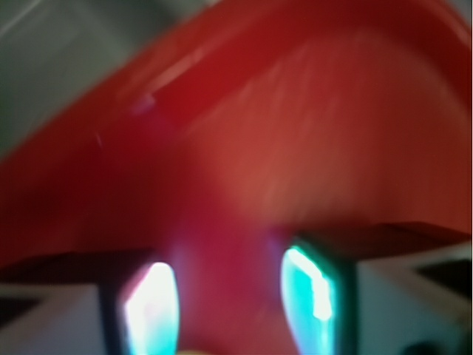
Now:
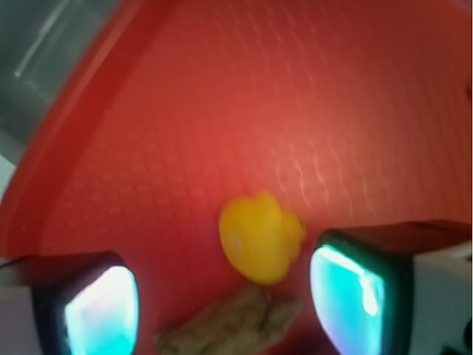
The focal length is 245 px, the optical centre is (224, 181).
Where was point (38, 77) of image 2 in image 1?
out of view
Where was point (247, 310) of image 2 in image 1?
out of view
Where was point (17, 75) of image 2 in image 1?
out of view
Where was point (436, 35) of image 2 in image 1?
out of view
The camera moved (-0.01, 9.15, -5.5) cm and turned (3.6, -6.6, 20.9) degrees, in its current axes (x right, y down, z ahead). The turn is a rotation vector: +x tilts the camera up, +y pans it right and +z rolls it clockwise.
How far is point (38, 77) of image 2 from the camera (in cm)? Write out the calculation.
Match in image 1: out of view, so can't triangulate
Estimated depth: about 17.3 cm
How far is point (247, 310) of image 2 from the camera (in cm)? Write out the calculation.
Match in image 1: out of view, so can't triangulate
Estimated depth: about 9.2 cm
